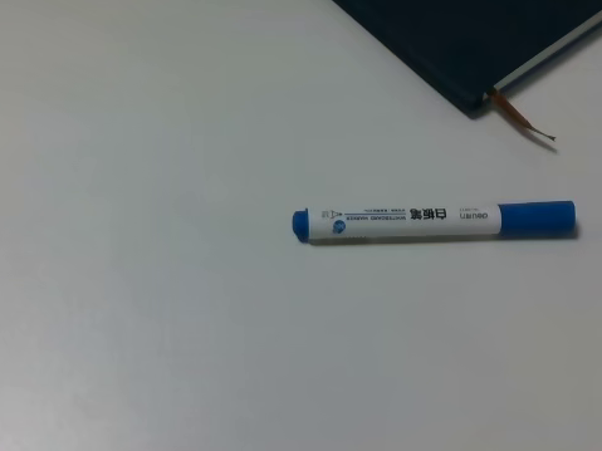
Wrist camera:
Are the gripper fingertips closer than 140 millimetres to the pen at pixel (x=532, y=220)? no
